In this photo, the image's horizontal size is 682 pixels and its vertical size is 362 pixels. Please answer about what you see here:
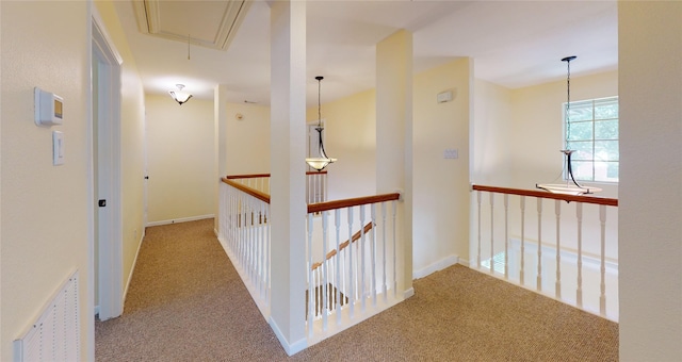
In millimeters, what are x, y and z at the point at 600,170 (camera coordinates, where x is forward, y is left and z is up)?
(3629, -3589, 140)

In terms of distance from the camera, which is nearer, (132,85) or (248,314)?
(248,314)

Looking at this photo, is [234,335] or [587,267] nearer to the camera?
[234,335]

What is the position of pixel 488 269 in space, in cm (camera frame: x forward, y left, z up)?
(279, -157, -94)

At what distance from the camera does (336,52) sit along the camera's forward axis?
279cm

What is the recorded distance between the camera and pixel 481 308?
205cm

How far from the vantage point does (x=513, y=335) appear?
1.73 m

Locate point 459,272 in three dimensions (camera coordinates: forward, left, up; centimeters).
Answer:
(275, -124, -95)

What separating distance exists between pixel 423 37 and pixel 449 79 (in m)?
0.86

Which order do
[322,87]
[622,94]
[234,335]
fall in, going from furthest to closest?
1. [322,87]
2. [234,335]
3. [622,94]

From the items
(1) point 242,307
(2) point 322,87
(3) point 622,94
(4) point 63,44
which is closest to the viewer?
(3) point 622,94

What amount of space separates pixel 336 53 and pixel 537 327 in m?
2.95

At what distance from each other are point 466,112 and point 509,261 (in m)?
2.42

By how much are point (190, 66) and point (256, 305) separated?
2815 millimetres

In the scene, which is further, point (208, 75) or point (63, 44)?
point (208, 75)

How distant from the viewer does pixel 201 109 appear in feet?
16.6

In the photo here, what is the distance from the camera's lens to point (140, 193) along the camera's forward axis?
3.57 metres

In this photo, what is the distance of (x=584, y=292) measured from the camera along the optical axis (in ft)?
12.1

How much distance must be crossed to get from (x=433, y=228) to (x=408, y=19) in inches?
95.5

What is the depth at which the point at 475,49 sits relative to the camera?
2.73 metres

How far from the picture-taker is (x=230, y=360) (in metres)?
1.54

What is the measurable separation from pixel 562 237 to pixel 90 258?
16.9 ft

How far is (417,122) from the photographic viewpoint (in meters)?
3.63
